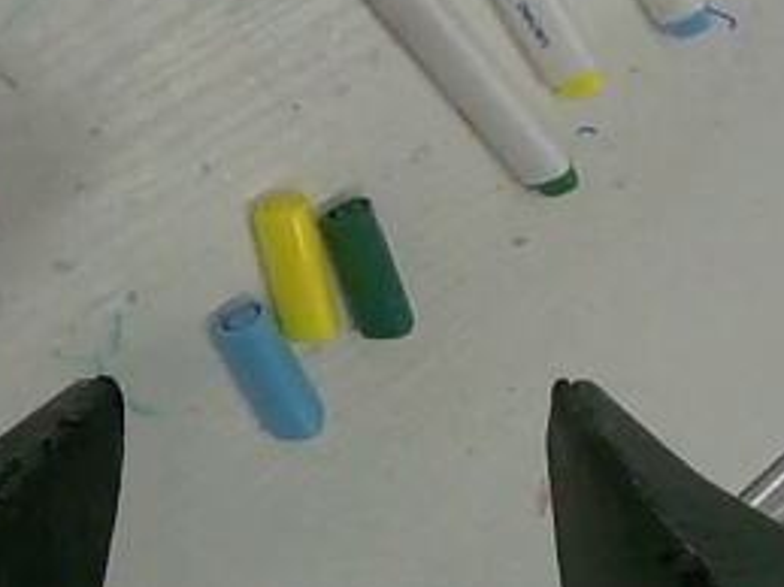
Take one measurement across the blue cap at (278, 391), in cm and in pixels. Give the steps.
True span ≈ 3.4 cm
Opposite edges: (227, 303), (306, 439)
Span in pixels = √((306 - 227)² + (439 - 303)²) = 157 px
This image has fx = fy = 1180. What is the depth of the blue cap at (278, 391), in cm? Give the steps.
Distance = focal length · true span / span in pixels = 1180 · 3.4 / 157 = 25.6 cm
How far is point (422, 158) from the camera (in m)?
0.265
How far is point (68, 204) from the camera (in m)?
0.228
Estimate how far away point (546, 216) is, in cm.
28.6
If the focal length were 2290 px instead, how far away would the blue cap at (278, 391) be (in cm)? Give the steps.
Distance = focal length · true span / span in pixels = 2290 · 3.4 / 157 = 49.6 cm
